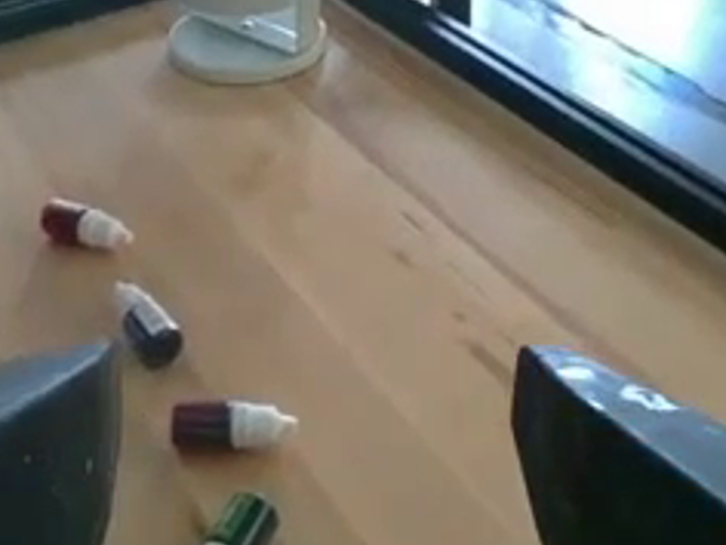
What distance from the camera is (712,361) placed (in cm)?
43.8

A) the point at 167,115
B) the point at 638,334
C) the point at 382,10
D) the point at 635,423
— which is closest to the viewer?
the point at 635,423

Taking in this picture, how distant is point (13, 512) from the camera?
0.232ft

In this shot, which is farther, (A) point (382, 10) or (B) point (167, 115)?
(A) point (382, 10)

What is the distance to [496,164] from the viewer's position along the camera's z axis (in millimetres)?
549

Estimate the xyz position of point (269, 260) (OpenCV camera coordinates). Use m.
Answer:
(-0.047, -0.006, 0.483)

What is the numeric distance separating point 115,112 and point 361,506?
1.030 feet

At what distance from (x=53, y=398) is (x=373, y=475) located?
31.1cm

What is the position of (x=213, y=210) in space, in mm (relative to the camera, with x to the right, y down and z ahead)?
(-79, -32, 513)

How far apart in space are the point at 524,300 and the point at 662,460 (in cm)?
38.7

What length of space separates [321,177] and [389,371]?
0.14 meters

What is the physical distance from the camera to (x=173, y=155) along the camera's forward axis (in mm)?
550

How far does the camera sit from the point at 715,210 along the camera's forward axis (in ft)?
1.62

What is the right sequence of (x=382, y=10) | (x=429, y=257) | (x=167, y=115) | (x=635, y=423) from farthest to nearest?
(x=382, y=10), (x=167, y=115), (x=429, y=257), (x=635, y=423)

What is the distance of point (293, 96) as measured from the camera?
1.973 feet

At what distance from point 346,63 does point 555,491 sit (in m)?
0.56

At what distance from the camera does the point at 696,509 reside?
76 mm

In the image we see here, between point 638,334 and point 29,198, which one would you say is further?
point 29,198

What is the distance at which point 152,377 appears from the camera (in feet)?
1.39

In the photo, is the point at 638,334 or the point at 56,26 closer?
the point at 638,334

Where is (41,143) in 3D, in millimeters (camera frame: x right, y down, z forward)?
(-188, -75, 560)

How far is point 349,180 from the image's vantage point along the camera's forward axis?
0.53m

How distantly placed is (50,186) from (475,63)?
0.26 meters
